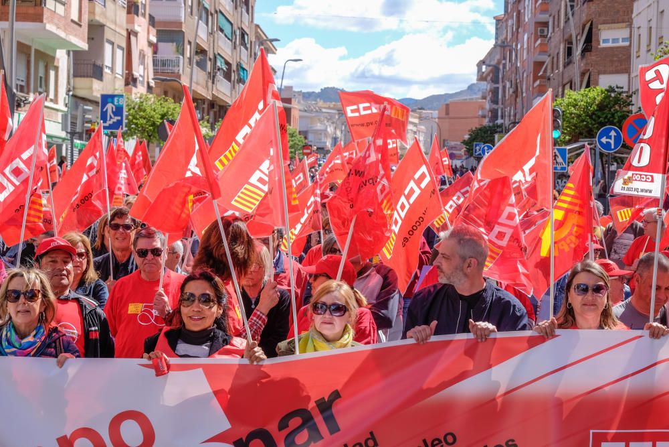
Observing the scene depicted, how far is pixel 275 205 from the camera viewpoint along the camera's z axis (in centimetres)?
546

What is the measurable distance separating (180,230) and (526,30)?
75255 millimetres

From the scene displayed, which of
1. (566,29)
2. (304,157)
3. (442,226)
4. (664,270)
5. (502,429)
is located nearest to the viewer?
(502,429)

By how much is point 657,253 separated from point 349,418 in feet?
6.16

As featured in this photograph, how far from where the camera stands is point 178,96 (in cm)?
5131

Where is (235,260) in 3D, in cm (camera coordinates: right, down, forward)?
(-62, 23, 579)

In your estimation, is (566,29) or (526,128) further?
(566,29)

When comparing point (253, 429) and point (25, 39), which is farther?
point (25, 39)

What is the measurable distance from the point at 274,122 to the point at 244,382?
1.54 meters

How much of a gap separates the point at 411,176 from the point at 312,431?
10.7 ft

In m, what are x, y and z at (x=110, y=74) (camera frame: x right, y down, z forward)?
(-9.18, -6.09, 37.91)

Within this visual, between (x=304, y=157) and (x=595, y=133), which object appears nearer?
(x=304, y=157)

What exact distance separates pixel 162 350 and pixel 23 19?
25.9 metres

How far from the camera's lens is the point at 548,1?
67.2 metres

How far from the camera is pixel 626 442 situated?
4.54 m

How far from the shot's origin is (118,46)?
38906mm

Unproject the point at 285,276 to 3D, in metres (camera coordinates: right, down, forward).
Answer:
(-0.36, 0.39, 6.75)

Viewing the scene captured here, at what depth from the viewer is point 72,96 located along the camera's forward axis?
116 ft

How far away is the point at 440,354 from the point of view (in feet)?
15.5

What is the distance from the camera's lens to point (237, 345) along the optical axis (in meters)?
5.02

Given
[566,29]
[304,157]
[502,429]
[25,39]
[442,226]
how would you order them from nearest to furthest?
[502,429] < [442,226] < [304,157] < [25,39] < [566,29]

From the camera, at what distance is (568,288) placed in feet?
17.3

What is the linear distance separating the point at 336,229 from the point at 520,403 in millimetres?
2567
